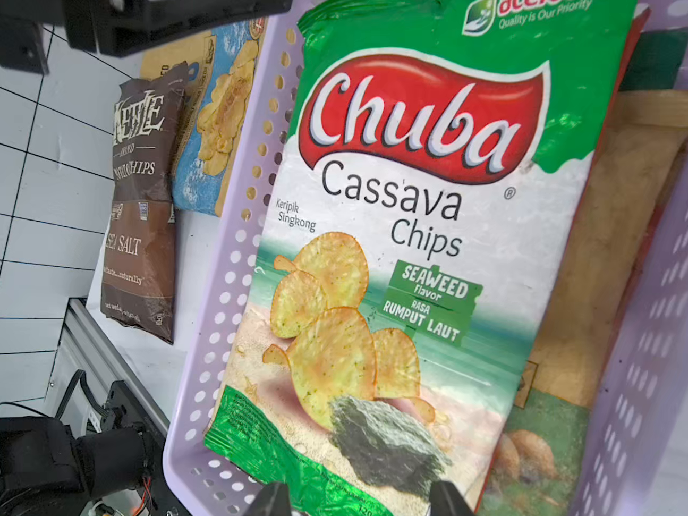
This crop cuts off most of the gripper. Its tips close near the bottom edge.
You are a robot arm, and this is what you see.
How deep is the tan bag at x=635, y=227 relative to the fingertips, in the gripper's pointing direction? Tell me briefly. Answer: 10.1 cm forward.
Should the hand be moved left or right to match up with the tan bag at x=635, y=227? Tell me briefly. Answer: Looks like right.
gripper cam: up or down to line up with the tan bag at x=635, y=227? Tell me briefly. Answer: Up.
